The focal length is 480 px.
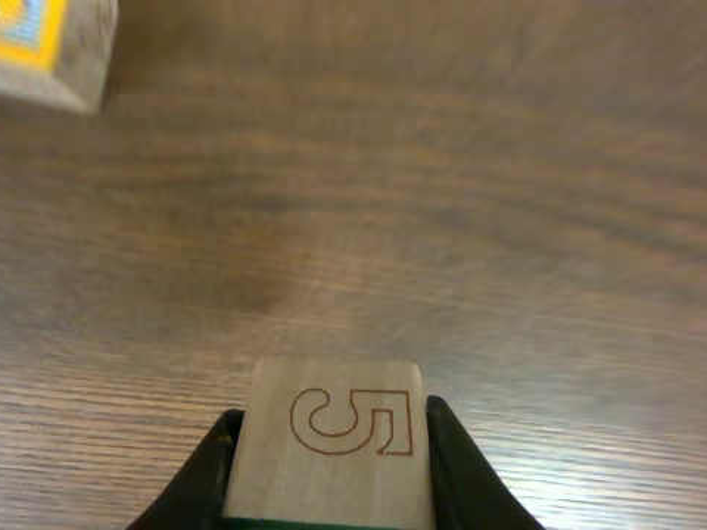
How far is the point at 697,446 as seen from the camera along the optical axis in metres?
0.170

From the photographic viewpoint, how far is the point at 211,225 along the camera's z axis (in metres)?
0.134

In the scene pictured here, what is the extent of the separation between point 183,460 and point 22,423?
0.044 m

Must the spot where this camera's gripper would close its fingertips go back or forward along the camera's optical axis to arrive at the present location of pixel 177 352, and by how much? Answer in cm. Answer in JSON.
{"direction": "forward", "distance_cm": 3.7}

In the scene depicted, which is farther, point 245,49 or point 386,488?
point 245,49

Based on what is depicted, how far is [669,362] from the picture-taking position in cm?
16.7

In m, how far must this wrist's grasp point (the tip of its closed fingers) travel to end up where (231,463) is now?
0.025

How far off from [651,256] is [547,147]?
2.05 inches

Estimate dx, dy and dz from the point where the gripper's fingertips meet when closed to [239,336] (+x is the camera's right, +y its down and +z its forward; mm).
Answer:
(-26, -13, 41)

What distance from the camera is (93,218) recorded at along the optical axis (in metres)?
0.127

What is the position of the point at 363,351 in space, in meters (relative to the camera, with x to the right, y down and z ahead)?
(0.003, 0.026, 0.144)

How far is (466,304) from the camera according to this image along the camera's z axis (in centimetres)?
15.1

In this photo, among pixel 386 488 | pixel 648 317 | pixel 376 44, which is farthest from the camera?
pixel 648 317

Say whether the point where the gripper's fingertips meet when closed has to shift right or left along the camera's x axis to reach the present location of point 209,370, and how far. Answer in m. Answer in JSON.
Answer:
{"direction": "left", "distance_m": 0.034}

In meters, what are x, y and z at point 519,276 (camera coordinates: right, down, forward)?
(0.052, 0.003, 0.155)

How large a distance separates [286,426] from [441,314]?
0.082m

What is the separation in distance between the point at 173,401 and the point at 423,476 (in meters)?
0.086

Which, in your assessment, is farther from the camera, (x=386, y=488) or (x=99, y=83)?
(x=99, y=83)

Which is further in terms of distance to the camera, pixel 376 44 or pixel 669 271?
pixel 669 271

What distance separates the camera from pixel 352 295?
0.143 meters

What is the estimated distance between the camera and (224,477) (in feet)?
0.229

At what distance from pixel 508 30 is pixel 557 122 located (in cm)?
3.3

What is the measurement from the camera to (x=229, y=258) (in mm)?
135

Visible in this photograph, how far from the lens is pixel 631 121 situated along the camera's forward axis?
0.536 feet

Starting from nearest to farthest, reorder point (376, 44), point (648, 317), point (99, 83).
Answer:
point (99, 83) < point (376, 44) < point (648, 317)

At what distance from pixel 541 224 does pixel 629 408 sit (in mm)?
69

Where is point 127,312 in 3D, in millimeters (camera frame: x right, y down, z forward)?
(-63, 13, 129)
